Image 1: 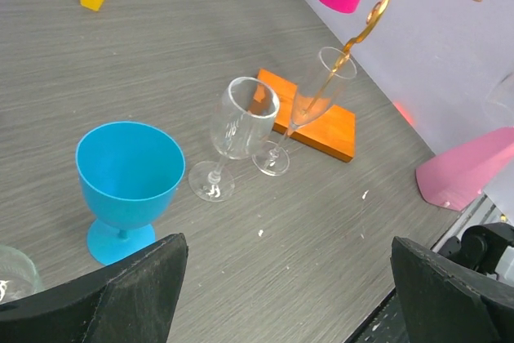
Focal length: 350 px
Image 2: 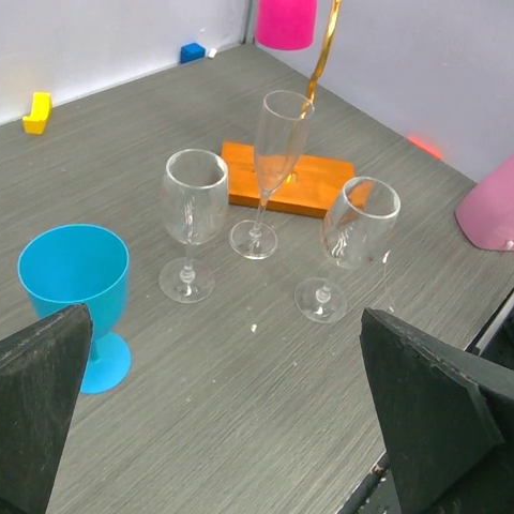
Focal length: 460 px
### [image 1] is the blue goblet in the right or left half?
left

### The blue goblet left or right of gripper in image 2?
left

